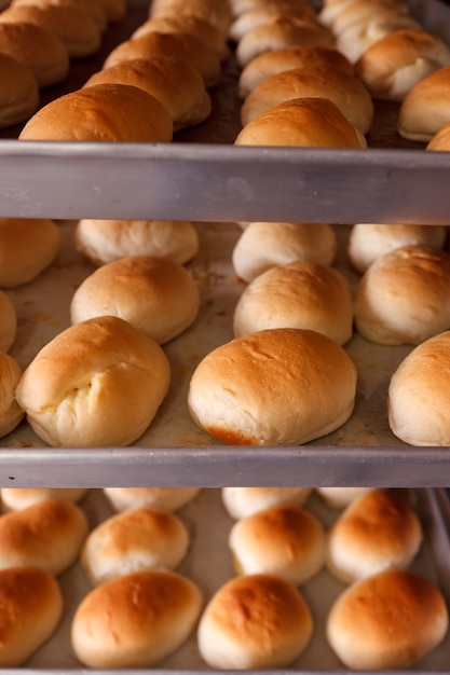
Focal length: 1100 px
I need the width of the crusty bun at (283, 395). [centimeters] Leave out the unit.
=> 6.5
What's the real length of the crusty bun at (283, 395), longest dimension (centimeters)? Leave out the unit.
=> 9.5
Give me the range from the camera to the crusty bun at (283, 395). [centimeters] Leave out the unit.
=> 62.1
